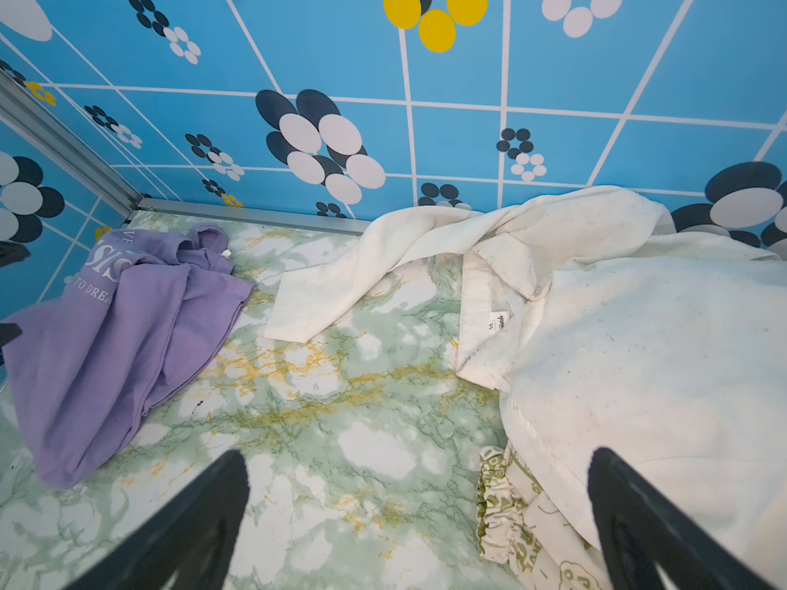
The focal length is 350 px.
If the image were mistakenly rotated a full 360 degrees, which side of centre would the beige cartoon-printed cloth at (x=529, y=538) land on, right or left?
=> right
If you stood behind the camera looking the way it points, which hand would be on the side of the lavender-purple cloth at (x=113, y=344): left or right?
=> left
